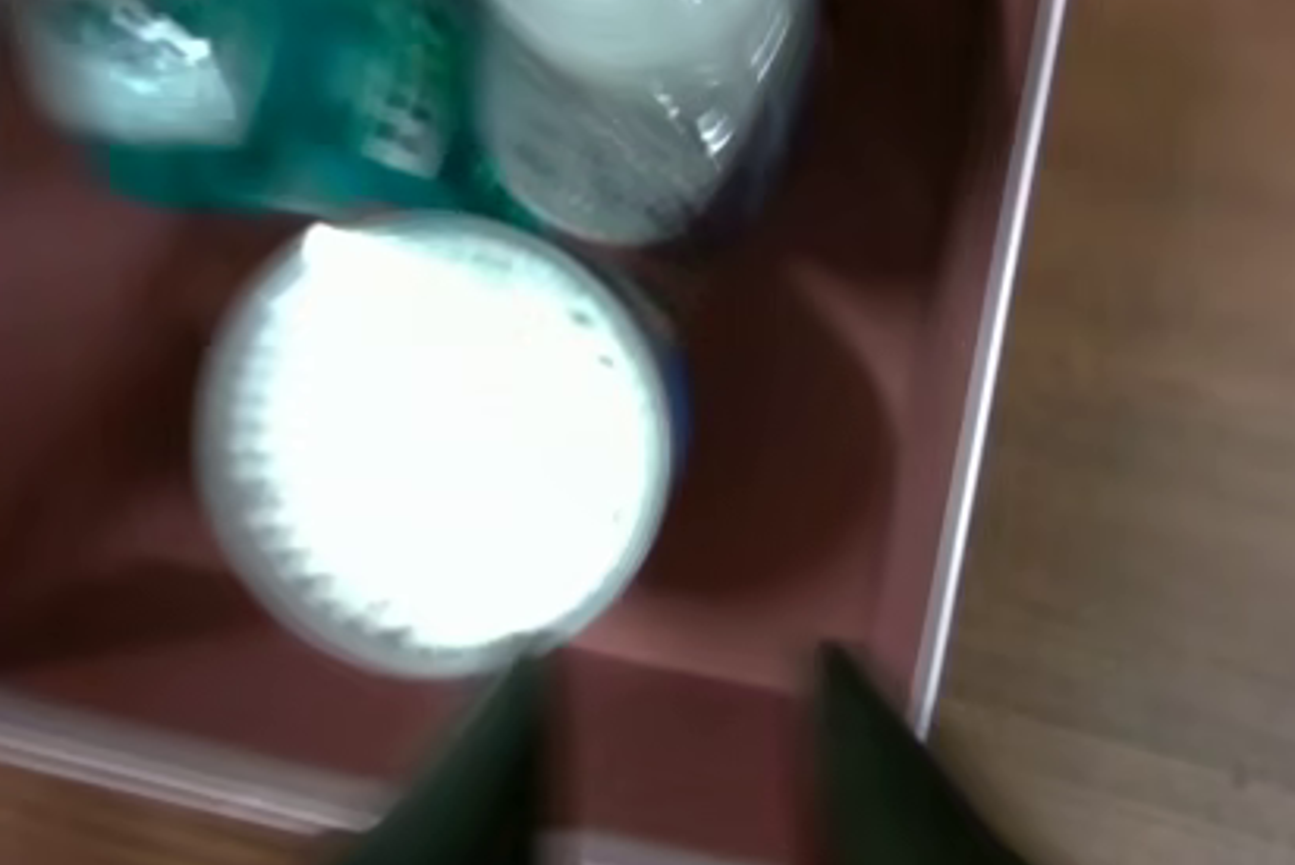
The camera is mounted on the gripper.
### I'm curious how wide the round white-lidded jar located at column 438, row 413 is.
A. 7.0 in
B. 3.4 in
B

### Estimate how far from the lens the round white-lidded jar located at column 438, row 413 is.
A. 32.0 in
B. 7.0 in
C. 15.0 in
B

